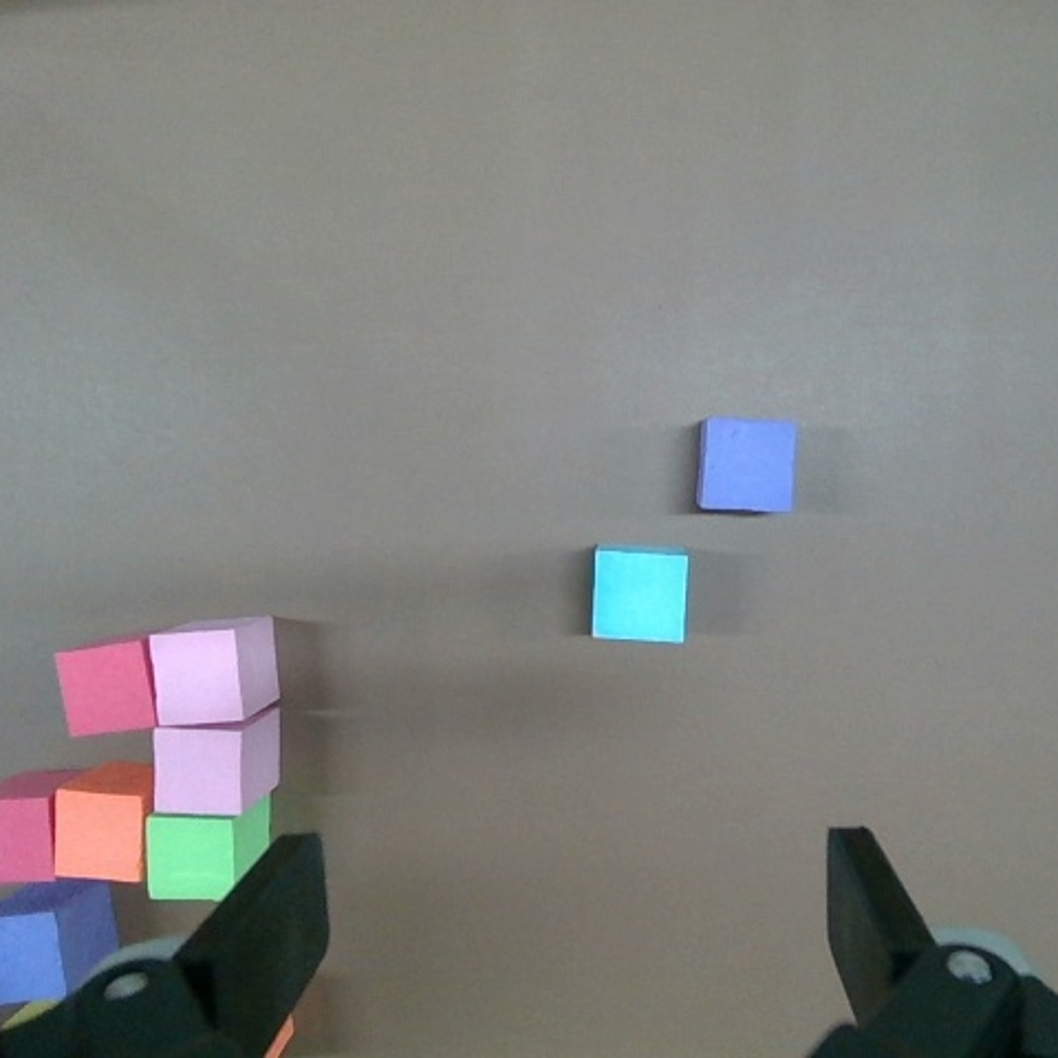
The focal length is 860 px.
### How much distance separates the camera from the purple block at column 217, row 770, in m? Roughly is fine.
0.57 metres.

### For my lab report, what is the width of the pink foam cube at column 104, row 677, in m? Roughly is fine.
0.06 metres.

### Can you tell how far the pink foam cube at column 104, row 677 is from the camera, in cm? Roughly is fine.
57 centimetres.

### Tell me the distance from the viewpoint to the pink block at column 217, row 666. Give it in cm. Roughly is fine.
57 centimetres.

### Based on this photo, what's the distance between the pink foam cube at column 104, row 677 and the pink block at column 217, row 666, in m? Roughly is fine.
0.08 metres.

